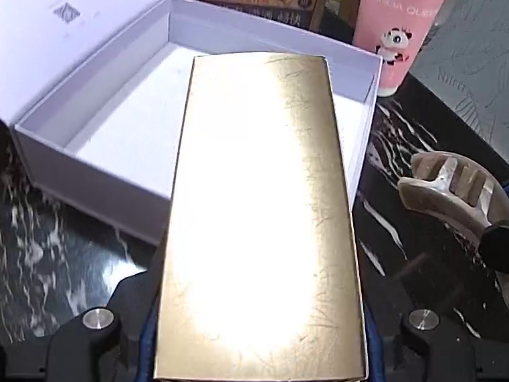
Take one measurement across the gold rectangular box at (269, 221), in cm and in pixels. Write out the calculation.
Actual span ~ 4.3 cm
Edge pixels: (169, 224), (350, 220)
Span in pixels = sqrt((350 - 169)**2 + (224 - 220)**2) = 181 px
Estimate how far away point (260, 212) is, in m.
0.095
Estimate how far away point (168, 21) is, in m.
0.408
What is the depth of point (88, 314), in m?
0.077
